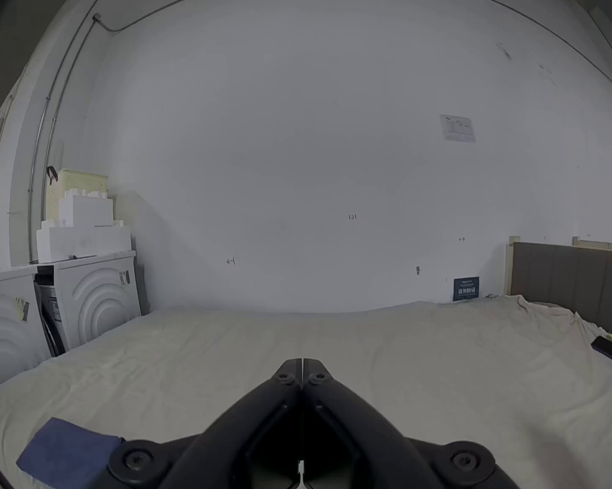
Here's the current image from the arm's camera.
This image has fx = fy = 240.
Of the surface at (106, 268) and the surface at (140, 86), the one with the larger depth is the surface at (140, 86).
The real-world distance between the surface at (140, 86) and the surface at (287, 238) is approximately 1.65 m.
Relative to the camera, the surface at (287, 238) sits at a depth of 1.20 m.
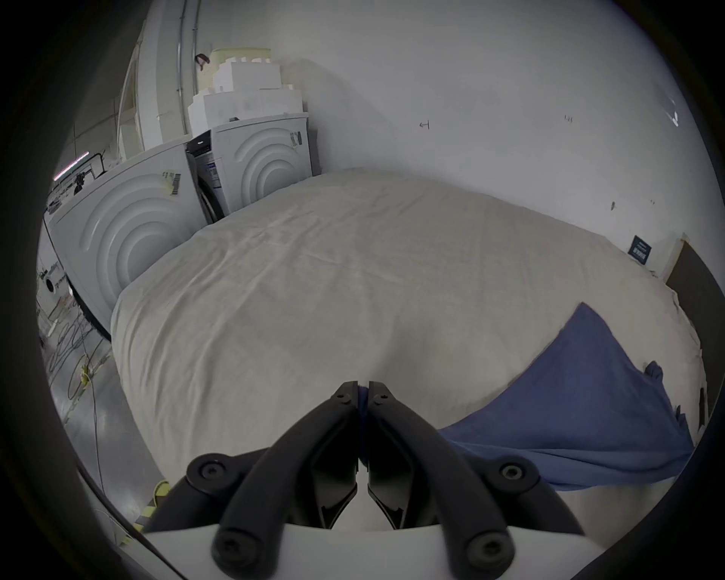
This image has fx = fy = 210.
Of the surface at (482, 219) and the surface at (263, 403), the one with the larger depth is the surface at (482, 219).
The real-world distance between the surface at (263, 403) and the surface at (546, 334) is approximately 0.39 m.
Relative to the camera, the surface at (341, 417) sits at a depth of 0.08 m.
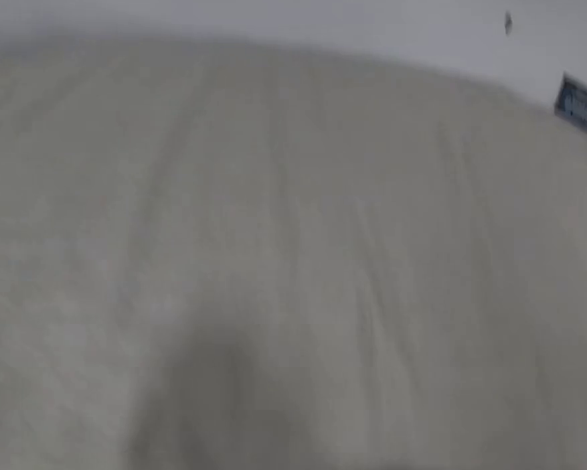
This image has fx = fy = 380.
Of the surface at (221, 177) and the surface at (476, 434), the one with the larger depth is the surface at (221, 177).
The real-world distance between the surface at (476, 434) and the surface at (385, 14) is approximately 0.89 m.
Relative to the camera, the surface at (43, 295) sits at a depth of 0.22 m.
